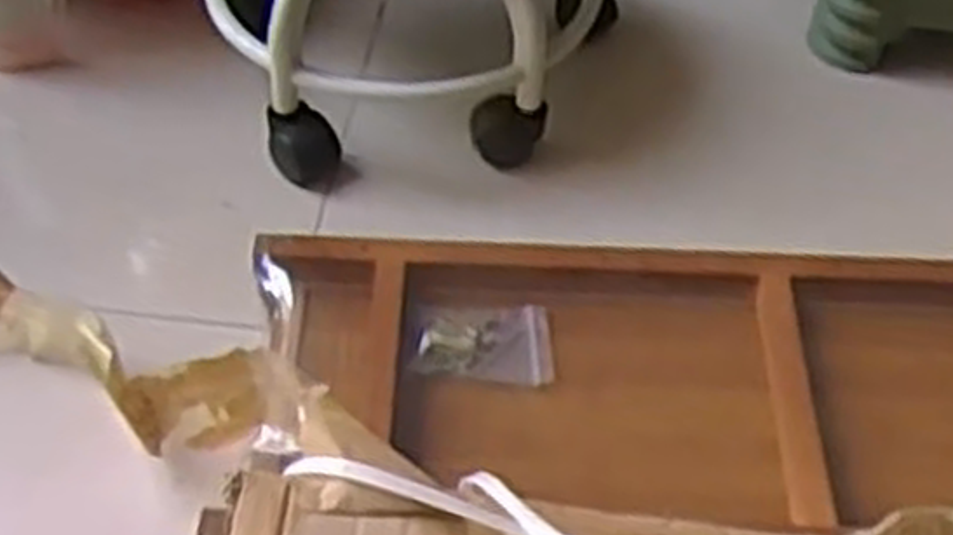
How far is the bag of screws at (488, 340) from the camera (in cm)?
92.6
